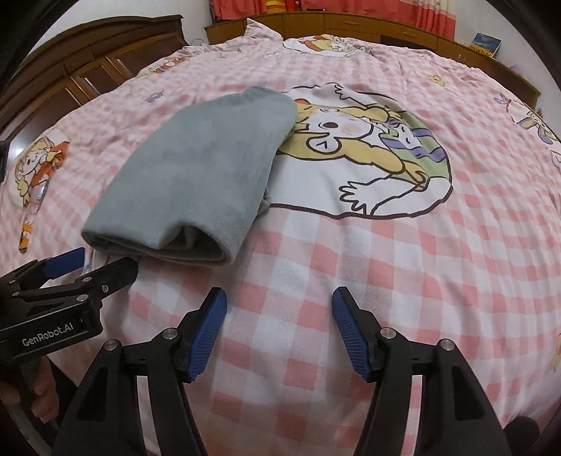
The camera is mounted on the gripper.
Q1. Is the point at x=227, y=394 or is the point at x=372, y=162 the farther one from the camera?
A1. point at x=372, y=162

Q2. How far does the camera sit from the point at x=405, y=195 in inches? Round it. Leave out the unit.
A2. 6

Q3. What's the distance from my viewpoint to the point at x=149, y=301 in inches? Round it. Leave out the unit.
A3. 5

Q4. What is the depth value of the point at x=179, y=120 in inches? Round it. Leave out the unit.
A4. 7

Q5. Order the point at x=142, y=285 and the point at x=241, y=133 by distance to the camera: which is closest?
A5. point at x=142, y=285

